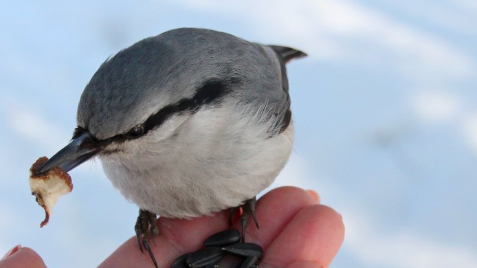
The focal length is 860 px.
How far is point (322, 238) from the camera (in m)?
0.230
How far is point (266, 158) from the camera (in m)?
0.229
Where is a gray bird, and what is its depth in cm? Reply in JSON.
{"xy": [187, 123], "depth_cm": 21.2}
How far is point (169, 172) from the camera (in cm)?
21.7
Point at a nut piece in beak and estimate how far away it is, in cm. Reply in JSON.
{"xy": [49, 186], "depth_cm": 21.0}
